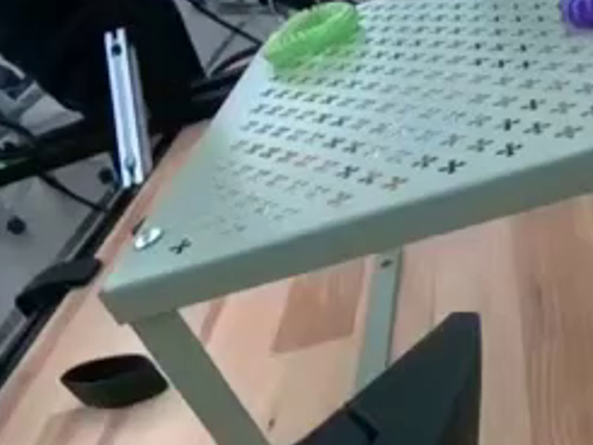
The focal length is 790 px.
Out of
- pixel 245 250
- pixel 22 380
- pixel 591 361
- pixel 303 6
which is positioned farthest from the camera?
pixel 303 6

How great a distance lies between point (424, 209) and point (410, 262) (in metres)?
0.239

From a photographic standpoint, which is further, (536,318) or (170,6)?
(170,6)

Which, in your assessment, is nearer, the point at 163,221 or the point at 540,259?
the point at 163,221

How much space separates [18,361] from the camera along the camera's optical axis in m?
0.543

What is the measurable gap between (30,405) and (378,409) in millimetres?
449

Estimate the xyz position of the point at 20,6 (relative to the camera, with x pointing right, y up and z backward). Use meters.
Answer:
(-0.260, 0.212, -0.845)

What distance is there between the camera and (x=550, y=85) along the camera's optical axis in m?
0.224

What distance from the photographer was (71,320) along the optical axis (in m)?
0.561

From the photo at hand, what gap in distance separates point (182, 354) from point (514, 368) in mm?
156

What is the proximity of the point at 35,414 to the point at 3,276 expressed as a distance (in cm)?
283.1

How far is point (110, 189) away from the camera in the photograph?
740 mm

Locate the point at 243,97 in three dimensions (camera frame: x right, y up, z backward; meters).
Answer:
(-0.020, 0.051, -0.334)

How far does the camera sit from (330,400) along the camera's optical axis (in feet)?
1.217

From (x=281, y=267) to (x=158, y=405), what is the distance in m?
0.239

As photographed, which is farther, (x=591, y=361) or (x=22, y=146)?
(x=22, y=146)

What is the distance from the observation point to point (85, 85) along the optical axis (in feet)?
2.866

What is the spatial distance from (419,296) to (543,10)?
174mm

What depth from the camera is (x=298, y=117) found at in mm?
287

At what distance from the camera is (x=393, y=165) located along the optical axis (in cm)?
22.3

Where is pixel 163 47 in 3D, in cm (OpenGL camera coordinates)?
(-12.2, 16.9, -80.4)

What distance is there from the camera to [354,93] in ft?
0.939

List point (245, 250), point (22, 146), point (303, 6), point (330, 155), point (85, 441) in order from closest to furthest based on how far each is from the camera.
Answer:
point (245, 250) < point (330, 155) < point (85, 441) < point (303, 6) < point (22, 146)
